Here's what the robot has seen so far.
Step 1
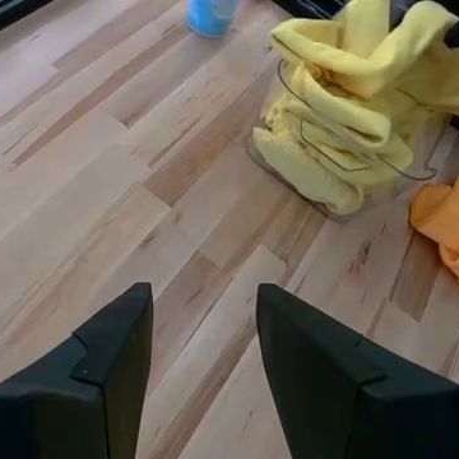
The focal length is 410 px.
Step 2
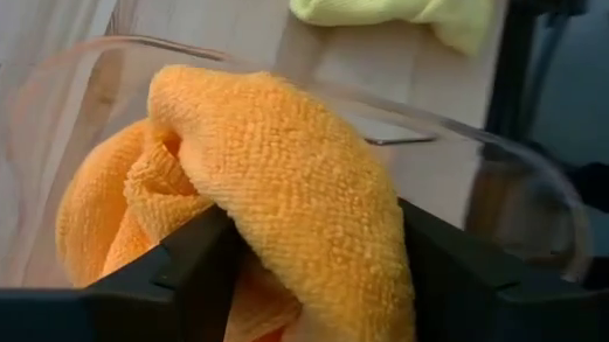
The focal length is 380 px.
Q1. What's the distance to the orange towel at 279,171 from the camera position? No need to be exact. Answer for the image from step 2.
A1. 3 in, roughly.

